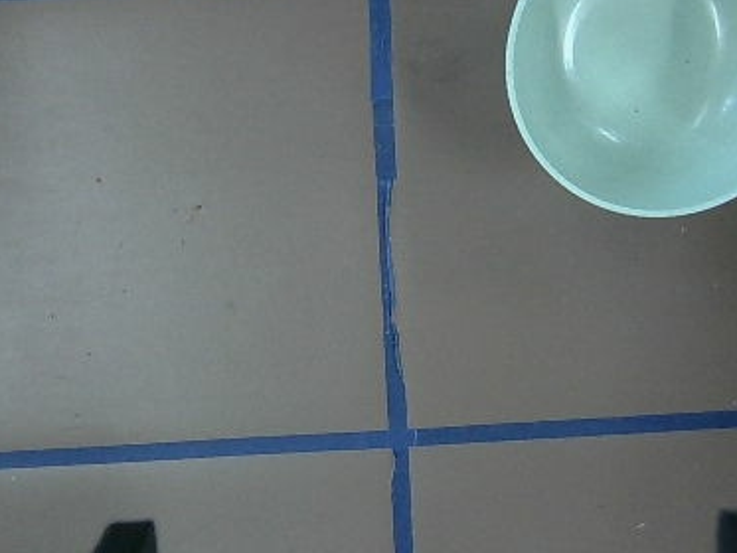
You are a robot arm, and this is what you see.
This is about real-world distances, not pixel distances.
**How far off is the spot at pixel 16,293 from the spot at pixel 694,36? A rough figure will do.**
~14 in

**Need depth of the spot at pixel 471,36 from the camera. A rough figure will do.**
~17 in

**Quick one: depth of the spot at pixel 587,160? A rough figure will do.**
~17 in

**Distance of the spot at pixel 637,12 from the lens? A rough figure will do.**
~17 in

**The spot at pixel 637,12 and the spot at pixel 560,95: distance? A rough figure will do.**
~2 in

**Taking 7 in as the threshold, is the spot at pixel 694,36 beyond it from the camera?**
Yes

**Looking at this photo, what's the depth of the spot at pixel 16,293? A rough figure will do.**
~18 in

